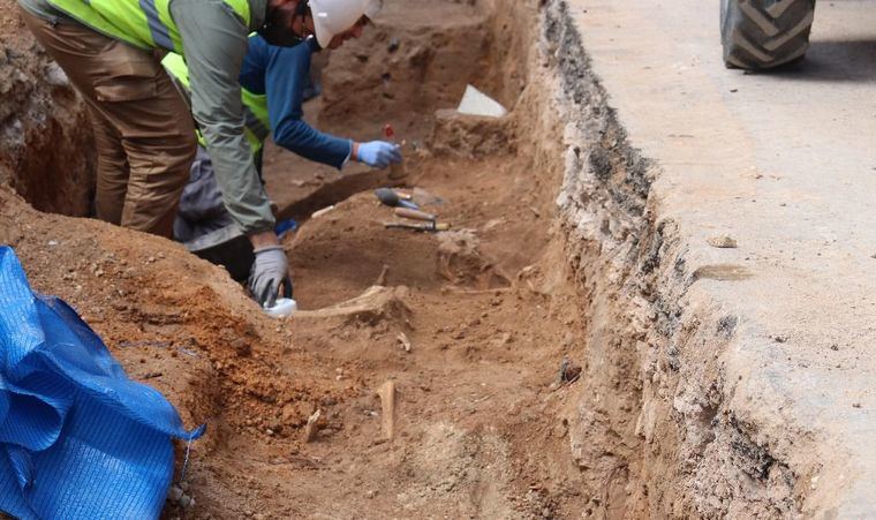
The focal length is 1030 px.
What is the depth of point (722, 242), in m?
2.568
